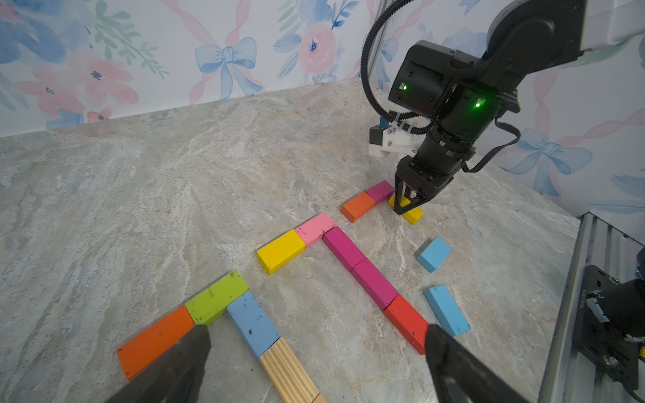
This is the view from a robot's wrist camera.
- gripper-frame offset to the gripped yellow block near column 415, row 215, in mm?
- 171 mm right, then 108 mm down, then 284 mm forward.
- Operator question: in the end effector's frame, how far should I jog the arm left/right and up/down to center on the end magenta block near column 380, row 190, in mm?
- 116 mm right, then 80 mm down.
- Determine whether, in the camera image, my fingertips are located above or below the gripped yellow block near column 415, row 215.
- Below.
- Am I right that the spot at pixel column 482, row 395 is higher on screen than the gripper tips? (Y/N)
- N.
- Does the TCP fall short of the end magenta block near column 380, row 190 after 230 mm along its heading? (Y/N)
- Y.
